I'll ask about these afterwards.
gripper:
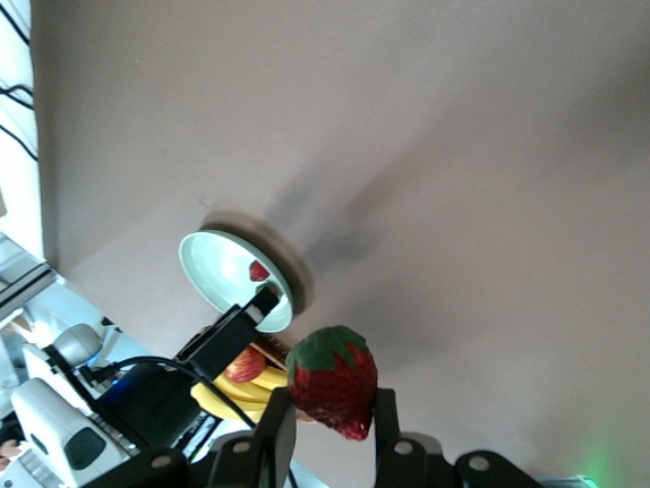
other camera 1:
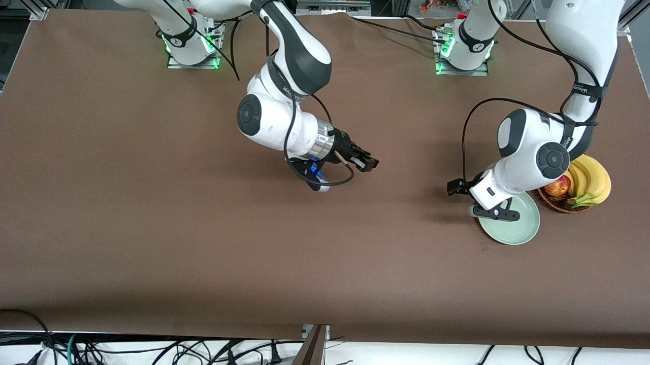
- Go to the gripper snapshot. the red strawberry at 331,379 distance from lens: 14.0 cm
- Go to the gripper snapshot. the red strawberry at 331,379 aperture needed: 3.0 cm
